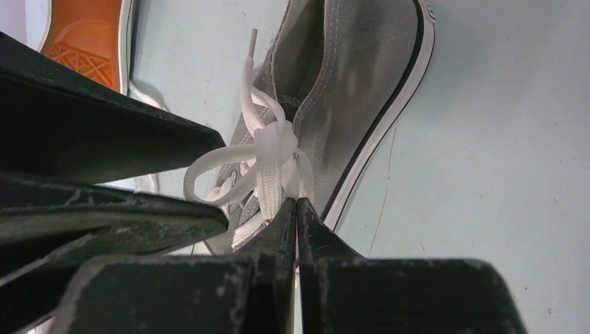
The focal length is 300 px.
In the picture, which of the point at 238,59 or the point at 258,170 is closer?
the point at 258,170

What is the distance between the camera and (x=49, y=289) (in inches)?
3.86

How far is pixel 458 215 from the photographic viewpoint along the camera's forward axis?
16.0cm

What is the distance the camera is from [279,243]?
0.290 feet

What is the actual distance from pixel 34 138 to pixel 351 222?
165 millimetres

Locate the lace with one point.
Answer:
(268,167)

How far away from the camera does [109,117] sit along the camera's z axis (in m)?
0.105

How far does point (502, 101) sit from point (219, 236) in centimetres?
17.8

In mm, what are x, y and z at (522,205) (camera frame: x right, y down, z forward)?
(109, 18, 143)

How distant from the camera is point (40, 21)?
470mm

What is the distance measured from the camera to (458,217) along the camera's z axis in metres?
0.160

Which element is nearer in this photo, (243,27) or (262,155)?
(262,155)

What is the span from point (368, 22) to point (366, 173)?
0.296ft

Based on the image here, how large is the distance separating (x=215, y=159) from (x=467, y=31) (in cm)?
13.6

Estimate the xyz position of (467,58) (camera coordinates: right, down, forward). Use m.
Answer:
(0.085, -0.054, 0.148)

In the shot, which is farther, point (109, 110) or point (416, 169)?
point (416, 169)

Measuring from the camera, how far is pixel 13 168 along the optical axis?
11.2 centimetres

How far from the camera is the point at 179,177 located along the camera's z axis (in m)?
0.303
